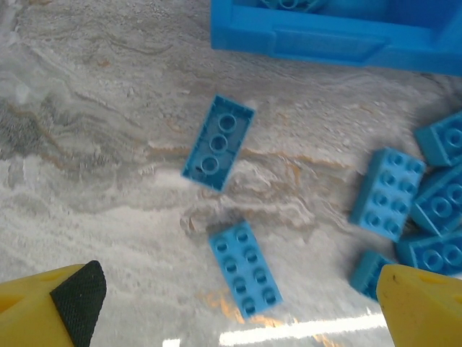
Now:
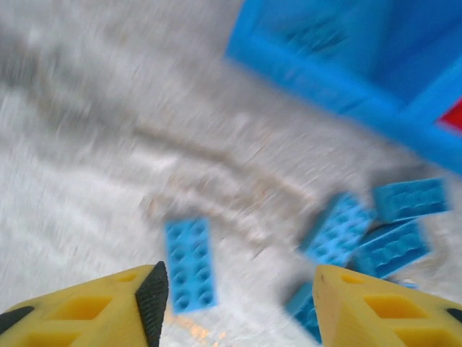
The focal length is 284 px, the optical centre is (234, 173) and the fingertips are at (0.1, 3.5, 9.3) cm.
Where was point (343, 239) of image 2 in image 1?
[396, 199]
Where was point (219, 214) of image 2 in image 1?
[258, 211]
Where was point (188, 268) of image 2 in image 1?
[244, 275]
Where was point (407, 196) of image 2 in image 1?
[456, 133]
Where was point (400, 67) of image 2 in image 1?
out of view
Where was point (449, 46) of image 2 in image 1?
out of view
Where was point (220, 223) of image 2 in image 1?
[262, 219]
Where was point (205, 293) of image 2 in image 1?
[268, 294]
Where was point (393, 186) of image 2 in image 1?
[440, 125]
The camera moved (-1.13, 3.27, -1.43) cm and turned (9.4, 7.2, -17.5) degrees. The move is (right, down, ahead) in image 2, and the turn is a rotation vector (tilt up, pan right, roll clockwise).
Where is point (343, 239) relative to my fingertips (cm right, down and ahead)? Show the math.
In image 1: (396, 199)
Lens distortion: small
Without the rotation = (396, 199) rotated by (-9.4, -7.2, 17.5) degrees = (336, 286)
Disparity in y = 286 - 239 = 47 px
Pixels from centre = 286 - 173 = 113 px
Depth = (focal length · move down - pixels from centre · move ahead) / disparity = (284 · 3.27 - 113 · (-1.43)) / 47 = (928.68 - (-161.59)) / 47 = 1090.27 / 47 = 23.2 cm
Right of the camera = (x - centre x) · depth / focal length = (343 - 234) · 23.2 / 284 = 8.9 cm
Down from the camera = (y - centre y) · depth / focal length = (239 - 173) · 23.2 / 284 = 5.4 cm
From the fingertips = (right, down, depth) - fingertips = (8.9, 5.4, 23.2) - (0.1, 3.5, 9.3) = (8.8, 1.9, 13.9) cm
Would the fingertips close on that exact spot? no
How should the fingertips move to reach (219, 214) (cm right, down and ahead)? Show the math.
In image 1: (258, 211)
Lens distortion: small
Without the rotation = (258, 211) rotated by (-9.4, -7.2, 17.5) degrees = (203, 259)
Disparity in y = 259 - 214 = 45 px
Pixels from centre = 259 - 173 = 86 px
Depth = (focal length · move down - pixels from centre · move ahead) / disparity = (284 · 3.27 - 86 · (-1.43)) / 45 = (928.68 - (-122.98)) / 45 = 1051.66 / 45 = 23.4 cm
Right of the camera = (x - centre x) · depth / focal length = (219 - 234) · 23.4 / 284 = -1.2 cm
Down from the camera = (y - centre y) · depth / focal length = (214 - 173) · 23.4 / 284 = 3.4 cm
From the fingertips = (right, down, depth) - fingertips = (-1.2, 3.4, 23.4) - (0.1, 3.5, 9.3) = (-1.3, -0.1, 14.1) cm
Would the fingertips close on that exact spot? no
